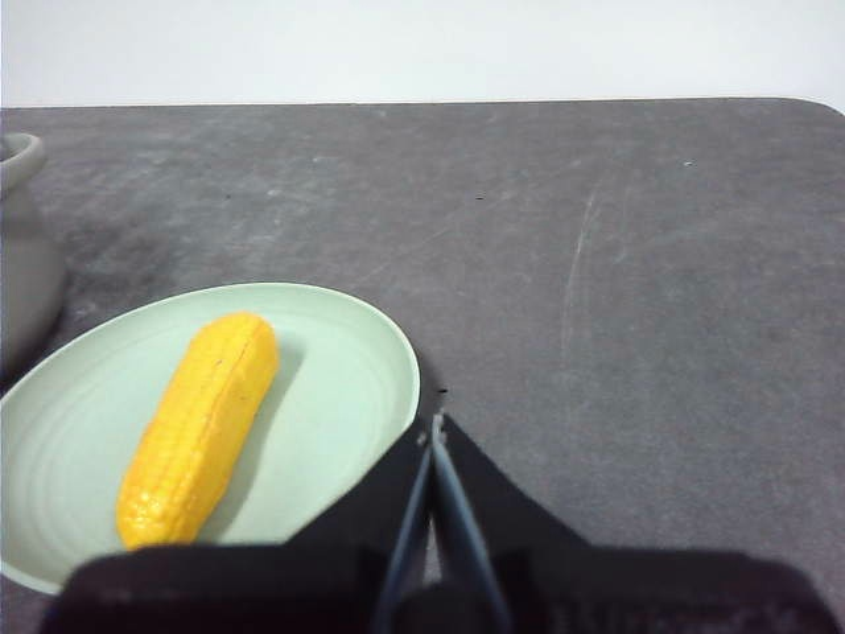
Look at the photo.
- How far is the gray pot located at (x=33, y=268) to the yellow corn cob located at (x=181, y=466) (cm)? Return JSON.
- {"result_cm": 17.2}
